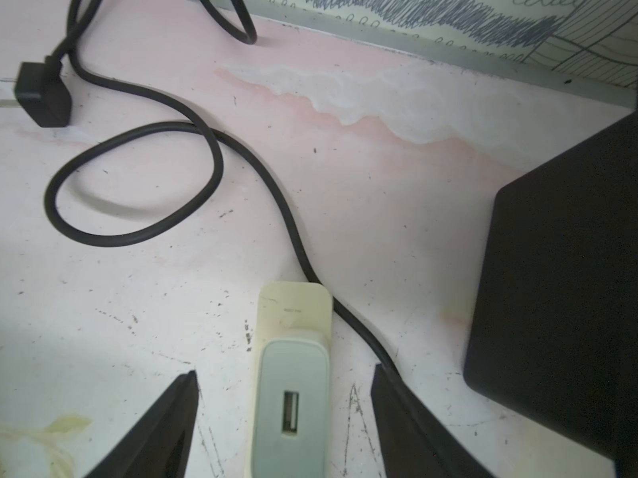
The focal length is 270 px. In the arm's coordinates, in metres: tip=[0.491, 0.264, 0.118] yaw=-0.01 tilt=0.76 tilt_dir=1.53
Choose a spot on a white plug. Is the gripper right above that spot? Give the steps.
White plug: at (294, 405)
Going straight down, the gripper lands at: (283, 386)
Gap right in the picture ≈ 0.003 m
Gap up in the picture ≈ -0.006 m
Picture right, in the arm's axes = (cos(yaw), sin(yaw)) = (cos(-0.01), sin(-0.01)) = (1.000, -0.010)
Picture up, in the arm's axes = (-sin(yaw), cos(yaw)) = (0.010, 1.000)
Move = gap right * picture right + gap up * picture up = 0.003 * (1.000, -0.010) + (-0.006) * (0.010, 1.000) = (0.003, -0.006) m
New position = tip + move = (0.491, 0.264) + (0.003, -0.006) = (0.494, 0.258) m
Distance to move = sqrt(0.003^2 + (-0.006)^2) = 0.007 m
Lined up (within 0.02 m)? 0.007 < 0.02, so yes
